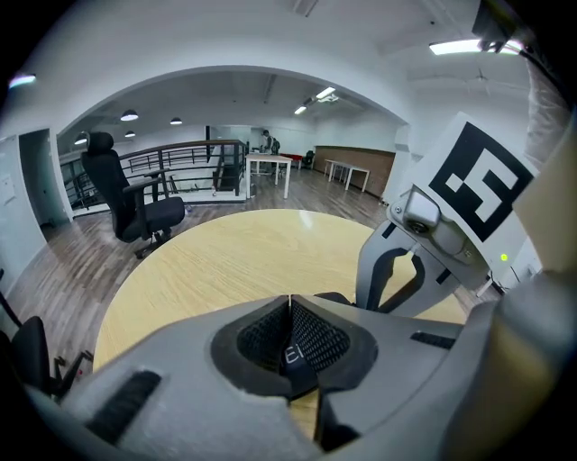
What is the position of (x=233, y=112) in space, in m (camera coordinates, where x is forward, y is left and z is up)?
(3.714, 1.932, 4.129)

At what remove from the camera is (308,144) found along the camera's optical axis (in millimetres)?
5242

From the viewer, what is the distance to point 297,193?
3.053 metres

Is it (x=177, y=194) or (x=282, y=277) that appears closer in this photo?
(x=282, y=277)

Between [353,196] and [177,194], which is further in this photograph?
[353,196]

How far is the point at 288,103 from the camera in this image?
13.328 ft

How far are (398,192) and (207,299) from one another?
4.095 metres

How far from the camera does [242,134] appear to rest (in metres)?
4.228

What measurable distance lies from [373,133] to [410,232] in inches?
191.52

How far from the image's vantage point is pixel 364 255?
0.431 feet

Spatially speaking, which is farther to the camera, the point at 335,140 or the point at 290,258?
the point at 335,140

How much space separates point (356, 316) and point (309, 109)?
652.1 cm

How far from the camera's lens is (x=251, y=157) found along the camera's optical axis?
7.288 feet

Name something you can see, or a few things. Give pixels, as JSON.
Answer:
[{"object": "case", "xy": [290, 356]}]

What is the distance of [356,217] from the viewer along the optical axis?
90.07 inches

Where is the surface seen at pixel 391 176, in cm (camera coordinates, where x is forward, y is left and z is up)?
(296.8, -271.5, 138.3)

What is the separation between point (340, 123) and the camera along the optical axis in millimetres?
4282

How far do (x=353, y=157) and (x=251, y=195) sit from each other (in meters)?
3.905
